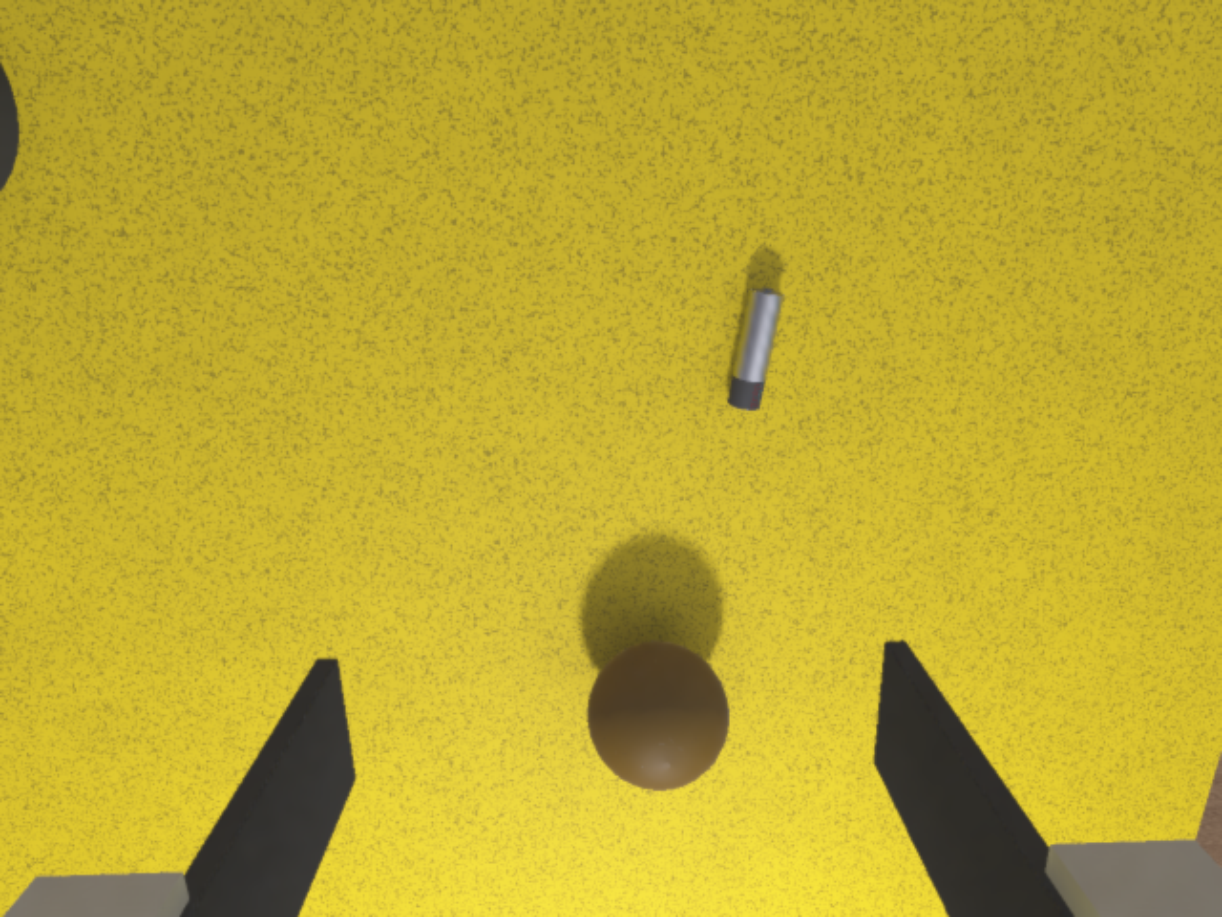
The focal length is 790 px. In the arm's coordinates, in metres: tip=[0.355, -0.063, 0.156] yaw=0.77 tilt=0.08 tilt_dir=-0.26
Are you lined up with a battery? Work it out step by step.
Battery: pixel (755, 348)
Going straight down, the gripper lands at: (579, 332)
Offset right in the image: about 0.072 m
Offset up in the image: about -0.006 m
Image right, in the arm's axes = (cos(yaw), sin(yaw)) = (cos(0.77), sin(0.77)) = (0.718, 0.696)
Image up, in the arm's axes = (-sin(yaw), cos(yaw)) = (-0.696, 0.718)
Move = offset right * image right + offset up * image up = 0.072 * (0.718, 0.696) + (-0.006) * (-0.696, 0.718) = (0.056, 0.046) m
Target = tip + move = (0.355, -0.063) + (0.056, 0.046) = (0.411, -0.017) m
Length of the move = sqrt(0.056^2 + 0.046^2) = 0.072 m
Lined up (within 0.02 m)? 0.072 >= 0.02, so no
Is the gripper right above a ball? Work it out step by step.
Ball: pixel (657, 715)
Going straight down, the gripper lands at: (579, 332)
Offset right in the image: about 0.026 m
Offset up in the image: about -0.155 m
Image right, in the arm's axes = (cos(yaw), sin(yaw)) = (cos(0.77), sin(0.77)) = (0.718, 0.696)
Image up, in the arm's axes = (-sin(yaw), cos(yaw)) = (-0.696, 0.718)
Move = offset right * image right + offset up * image up = 0.026 * (0.718, 0.696) + (-0.155) * (-0.696, 0.718) = (0.127, -0.093) m
Target = tip + move = (0.355, -0.063) + (0.127, -0.093) = (0.482, -0.156) m
Length of the move = sqrt(0.127^2 + (-0.093)^2) = 0.157 m
Lined up (within 0.02 m)? 0.157 >= 0.02, so no
